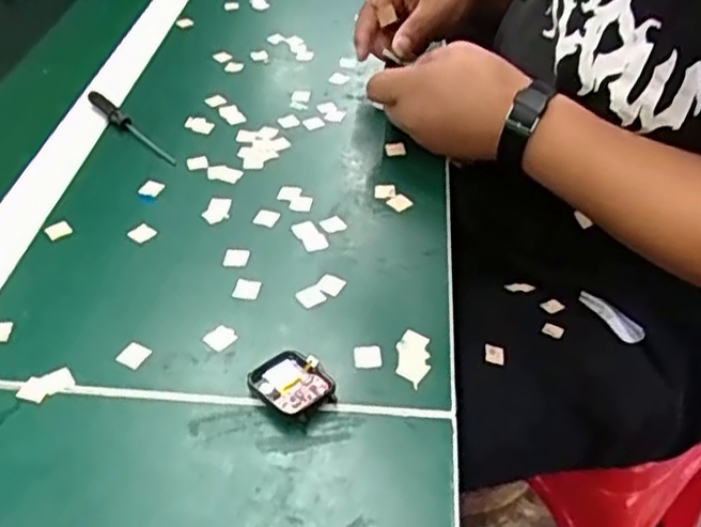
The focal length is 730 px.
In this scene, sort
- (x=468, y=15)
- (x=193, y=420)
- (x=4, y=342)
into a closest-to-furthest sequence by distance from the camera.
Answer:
(x=193, y=420), (x=4, y=342), (x=468, y=15)

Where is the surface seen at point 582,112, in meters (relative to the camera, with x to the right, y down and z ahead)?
(0.169, -0.110, 0.530)

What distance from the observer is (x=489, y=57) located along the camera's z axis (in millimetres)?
553

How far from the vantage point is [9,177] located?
0.575 meters

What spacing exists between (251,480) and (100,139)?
0.365 metres

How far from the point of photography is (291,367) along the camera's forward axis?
41.8 cm

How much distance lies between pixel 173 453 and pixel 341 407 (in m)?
0.094

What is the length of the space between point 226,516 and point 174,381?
9.6 centimetres

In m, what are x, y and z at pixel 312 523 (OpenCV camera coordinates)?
(-0.019, 0.127, 0.355)

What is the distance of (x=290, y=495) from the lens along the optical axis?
36.7 centimetres

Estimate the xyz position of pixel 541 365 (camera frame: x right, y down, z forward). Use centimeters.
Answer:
(15.7, 8.3, 59.7)

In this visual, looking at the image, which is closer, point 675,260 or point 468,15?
point 675,260

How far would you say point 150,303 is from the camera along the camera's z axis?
18.53 inches

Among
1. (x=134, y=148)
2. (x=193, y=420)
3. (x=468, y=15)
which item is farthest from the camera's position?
(x=468, y=15)

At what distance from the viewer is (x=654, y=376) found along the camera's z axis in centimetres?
62.0

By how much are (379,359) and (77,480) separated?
178mm

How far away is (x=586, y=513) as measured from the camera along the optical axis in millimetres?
784

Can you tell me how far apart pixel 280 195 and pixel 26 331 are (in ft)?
0.682

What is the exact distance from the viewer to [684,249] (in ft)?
1.652

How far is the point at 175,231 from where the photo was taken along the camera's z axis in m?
0.525

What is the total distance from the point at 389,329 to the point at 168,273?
0.518ft

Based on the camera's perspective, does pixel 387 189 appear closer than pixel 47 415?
No

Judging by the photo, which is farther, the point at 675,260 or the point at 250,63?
the point at 250,63
